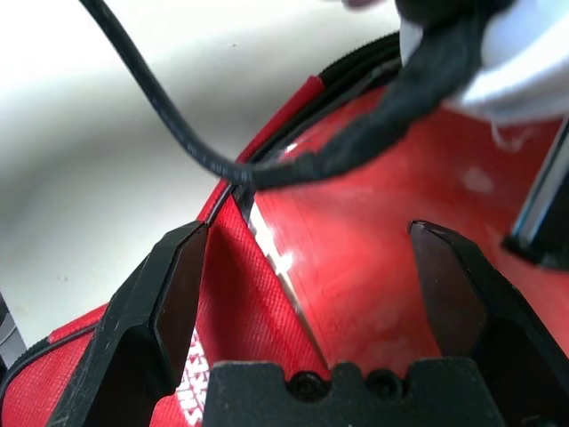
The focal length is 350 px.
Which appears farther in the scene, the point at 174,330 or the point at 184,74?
the point at 184,74

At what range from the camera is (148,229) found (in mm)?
147

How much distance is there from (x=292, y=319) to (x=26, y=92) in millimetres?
163

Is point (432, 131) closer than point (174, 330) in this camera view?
No

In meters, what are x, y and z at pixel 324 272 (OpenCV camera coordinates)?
(0.016, 0.021, 0.125)

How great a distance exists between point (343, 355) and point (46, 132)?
6.34 inches

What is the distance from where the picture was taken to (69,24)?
6.54 inches

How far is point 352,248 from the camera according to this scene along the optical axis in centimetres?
12.5

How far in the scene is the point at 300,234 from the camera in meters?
0.128

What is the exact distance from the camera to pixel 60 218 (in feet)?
0.504

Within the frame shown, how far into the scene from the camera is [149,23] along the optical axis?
15.8 centimetres

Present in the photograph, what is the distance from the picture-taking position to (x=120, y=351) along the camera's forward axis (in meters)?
0.069

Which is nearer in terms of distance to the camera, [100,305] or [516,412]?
[516,412]

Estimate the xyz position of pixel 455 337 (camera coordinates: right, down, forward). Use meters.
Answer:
(0.045, 0.032, 0.088)

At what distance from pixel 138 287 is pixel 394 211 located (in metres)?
0.087

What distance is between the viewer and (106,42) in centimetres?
16.2

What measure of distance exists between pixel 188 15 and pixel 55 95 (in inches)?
2.86
